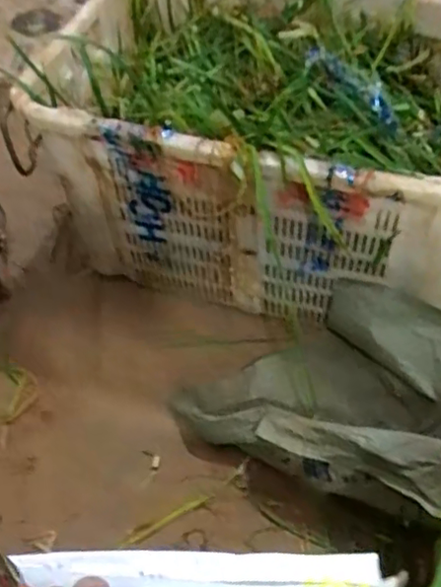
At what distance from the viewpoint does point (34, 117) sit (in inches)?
35.44

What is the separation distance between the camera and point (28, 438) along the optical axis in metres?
0.940

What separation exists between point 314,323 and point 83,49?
0.599m

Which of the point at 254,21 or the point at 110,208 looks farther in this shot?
the point at 254,21

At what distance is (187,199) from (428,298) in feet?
1.269

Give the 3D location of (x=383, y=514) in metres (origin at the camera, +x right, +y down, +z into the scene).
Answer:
(0.214, 0.291, 0.789)

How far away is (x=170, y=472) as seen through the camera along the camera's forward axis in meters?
0.890

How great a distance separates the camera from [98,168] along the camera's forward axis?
92.2 cm

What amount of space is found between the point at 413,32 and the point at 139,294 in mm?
671

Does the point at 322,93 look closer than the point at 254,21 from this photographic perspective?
Yes

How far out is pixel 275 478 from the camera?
2.803ft

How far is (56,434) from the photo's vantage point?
0.945m

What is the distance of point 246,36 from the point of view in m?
1.144

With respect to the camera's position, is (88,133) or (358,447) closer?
(358,447)

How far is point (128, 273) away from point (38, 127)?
0.327 meters

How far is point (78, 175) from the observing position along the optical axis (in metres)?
0.962

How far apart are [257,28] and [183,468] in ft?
2.656

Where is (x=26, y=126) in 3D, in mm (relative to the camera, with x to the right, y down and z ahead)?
(-282, -241, 931)

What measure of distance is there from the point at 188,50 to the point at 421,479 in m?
0.930

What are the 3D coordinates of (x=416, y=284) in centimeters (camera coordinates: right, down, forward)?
(29.1, -1.3, 90.9)

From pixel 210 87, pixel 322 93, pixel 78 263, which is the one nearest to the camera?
pixel 322 93

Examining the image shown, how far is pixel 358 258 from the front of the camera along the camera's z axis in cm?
88.9

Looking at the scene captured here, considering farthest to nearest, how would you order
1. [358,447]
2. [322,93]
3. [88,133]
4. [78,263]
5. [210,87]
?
[78,263] > [210,87] > [322,93] > [88,133] > [358,447]
